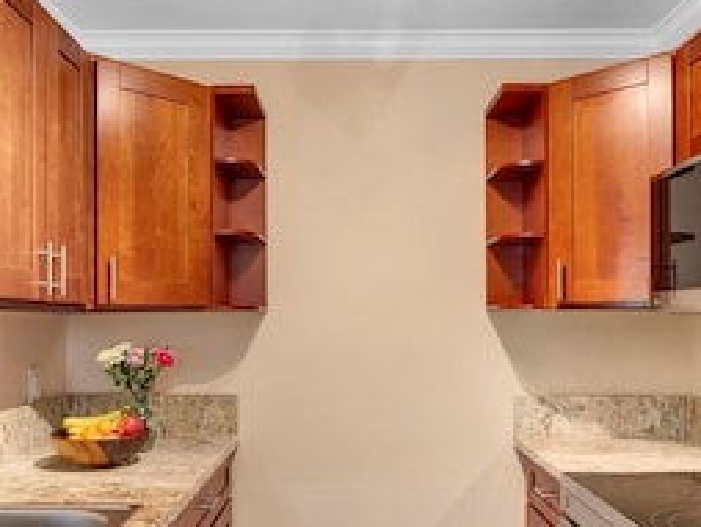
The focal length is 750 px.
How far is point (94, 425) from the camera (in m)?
2.35
